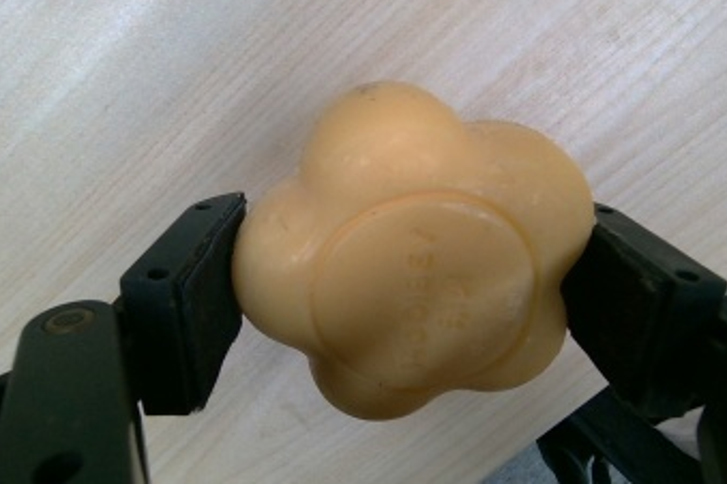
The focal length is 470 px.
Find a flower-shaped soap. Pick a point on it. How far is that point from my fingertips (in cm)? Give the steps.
Where the fingertips would meet: at (408, 235), depth ≈ 11.2 cm
Flower-shaped soap: at (408, 249), depth ≈ 7.4 cm
Forward = object depth - fingertip depth = 7.4 - 11.2 = -3.8 cm
Right of the fingertips ≈ -0.3 cm
Down from the fingertips ≈ 0.2 cm
Distance = √(forward² + right² + down²) = √((-3.8)² + (-0.3)² + 0.2²) = 3.8 cm
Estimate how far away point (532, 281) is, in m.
0.080
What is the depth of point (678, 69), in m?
0.135
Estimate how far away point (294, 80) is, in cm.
13.1
